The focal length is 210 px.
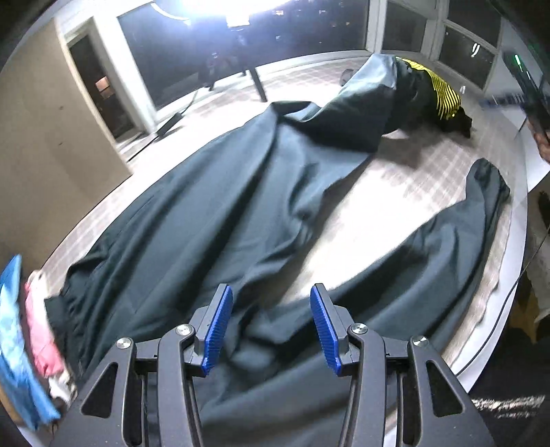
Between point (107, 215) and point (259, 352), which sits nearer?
point (259, 352)

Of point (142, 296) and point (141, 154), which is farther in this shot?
point (141, 154)

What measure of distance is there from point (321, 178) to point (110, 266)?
0.31 metres

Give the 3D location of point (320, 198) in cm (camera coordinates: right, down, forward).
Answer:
(5.6, -3.9, 23.9)

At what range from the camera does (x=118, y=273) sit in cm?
21.5

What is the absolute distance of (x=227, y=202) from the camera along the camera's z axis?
243 millimetres

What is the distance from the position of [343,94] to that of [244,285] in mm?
285

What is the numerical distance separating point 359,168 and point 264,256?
191mm

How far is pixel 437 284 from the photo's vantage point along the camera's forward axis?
17.3cm

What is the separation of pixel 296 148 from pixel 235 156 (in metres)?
0.09

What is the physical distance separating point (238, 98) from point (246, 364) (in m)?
0.47

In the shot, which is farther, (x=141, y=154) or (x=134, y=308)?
(x=141, y=154)

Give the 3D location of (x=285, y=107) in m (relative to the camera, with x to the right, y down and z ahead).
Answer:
(0.023, -0.213, 0.317)

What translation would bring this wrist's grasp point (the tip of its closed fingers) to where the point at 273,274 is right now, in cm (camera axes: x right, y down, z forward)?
(0.1, 0.8, 8.0)

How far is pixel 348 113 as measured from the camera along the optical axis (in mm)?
258

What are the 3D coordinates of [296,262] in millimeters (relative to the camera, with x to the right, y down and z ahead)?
(26, 33, 231)

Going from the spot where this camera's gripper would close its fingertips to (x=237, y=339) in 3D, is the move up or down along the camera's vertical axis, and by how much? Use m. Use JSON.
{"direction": "down", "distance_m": 0.066}

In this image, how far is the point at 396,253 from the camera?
199mm

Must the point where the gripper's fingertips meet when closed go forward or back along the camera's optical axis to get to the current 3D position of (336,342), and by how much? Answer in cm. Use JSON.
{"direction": "back", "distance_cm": 6.3}

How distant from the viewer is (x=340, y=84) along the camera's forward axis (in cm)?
39.8

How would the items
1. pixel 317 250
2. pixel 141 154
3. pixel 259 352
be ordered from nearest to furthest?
pixel 259 352, pixel 317 250, pixel 141 154

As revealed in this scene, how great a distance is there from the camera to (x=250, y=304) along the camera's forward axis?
20.0 cm

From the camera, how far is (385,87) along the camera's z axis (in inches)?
8.54

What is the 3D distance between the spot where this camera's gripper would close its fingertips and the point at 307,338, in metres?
0.08

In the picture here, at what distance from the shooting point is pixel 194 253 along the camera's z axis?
220 mm

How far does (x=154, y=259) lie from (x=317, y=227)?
19.9 centimetres

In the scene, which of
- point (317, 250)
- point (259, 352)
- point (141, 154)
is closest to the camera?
point (259, 352)
